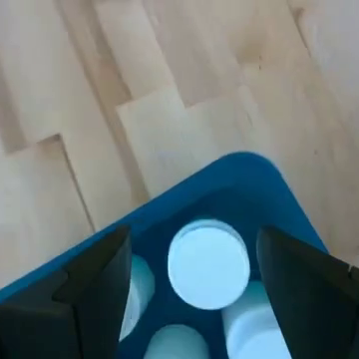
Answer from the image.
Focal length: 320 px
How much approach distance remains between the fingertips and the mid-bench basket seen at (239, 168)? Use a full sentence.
The fingertips would draw even with the mid-bench basket seen at (239, 168) after a forward move of 106mm.
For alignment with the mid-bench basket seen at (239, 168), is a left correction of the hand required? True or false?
False.
